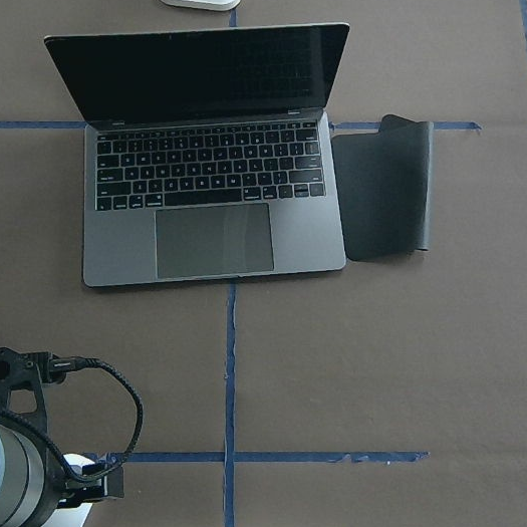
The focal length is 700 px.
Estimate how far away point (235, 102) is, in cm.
89.5
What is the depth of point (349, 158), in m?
0.885
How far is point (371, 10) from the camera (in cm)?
96.7
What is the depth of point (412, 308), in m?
0.818
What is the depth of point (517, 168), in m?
0.882
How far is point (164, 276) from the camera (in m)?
0.821
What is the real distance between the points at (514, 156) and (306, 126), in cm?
26.5
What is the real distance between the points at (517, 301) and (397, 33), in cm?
38.4
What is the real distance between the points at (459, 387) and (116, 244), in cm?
42.5
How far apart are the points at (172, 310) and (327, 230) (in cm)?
20.6
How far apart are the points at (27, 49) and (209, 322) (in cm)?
44.3
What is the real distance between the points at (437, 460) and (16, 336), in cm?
48.6
